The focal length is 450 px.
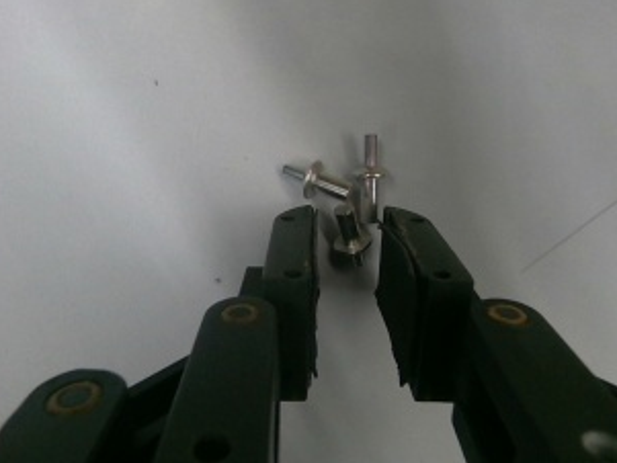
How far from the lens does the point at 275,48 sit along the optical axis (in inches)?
4.14

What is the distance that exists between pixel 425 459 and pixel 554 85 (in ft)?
0.346

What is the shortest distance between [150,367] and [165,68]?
70 mm

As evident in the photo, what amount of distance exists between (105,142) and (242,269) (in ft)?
0.140

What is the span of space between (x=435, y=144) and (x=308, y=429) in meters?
0.080

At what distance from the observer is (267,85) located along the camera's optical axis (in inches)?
4.15

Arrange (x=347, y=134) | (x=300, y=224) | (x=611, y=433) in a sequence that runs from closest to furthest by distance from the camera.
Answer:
(x=611, y=433)
(x=300, y=224)
(x=347, y=134)

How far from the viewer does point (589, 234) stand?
0.392 feet

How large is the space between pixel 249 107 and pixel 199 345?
2.47 inches

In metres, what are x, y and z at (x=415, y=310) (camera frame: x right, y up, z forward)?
(0.017, -0.013, 0.072)

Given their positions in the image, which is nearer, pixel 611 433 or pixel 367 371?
pixel 611 433

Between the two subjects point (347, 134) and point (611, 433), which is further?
point (347, 134)

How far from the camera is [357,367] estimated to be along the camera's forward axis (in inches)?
4.52

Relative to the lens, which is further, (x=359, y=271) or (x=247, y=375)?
(x=359, y=271)

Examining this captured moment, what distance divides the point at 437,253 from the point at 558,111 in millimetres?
67

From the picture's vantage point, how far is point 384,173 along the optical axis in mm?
107

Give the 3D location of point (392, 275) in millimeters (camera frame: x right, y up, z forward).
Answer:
(16, -8, 84)

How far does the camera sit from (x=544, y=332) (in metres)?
0.063

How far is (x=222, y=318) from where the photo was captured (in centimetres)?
6.7

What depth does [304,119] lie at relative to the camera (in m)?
0.107

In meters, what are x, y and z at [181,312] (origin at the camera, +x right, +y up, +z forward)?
(-0.030, -0.019, 0.107)

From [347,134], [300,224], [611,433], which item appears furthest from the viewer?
[347,134]

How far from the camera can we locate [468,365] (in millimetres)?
68
